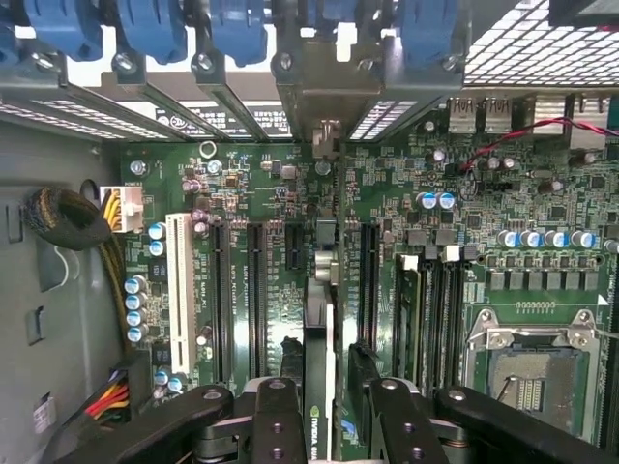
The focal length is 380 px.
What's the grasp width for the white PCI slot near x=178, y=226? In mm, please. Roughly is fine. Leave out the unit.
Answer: 12
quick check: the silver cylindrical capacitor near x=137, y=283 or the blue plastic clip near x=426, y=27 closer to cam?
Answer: blue plastic clip
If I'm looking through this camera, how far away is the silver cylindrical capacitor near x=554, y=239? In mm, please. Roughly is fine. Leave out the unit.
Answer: 200
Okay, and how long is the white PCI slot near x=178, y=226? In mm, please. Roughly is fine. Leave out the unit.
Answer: 86
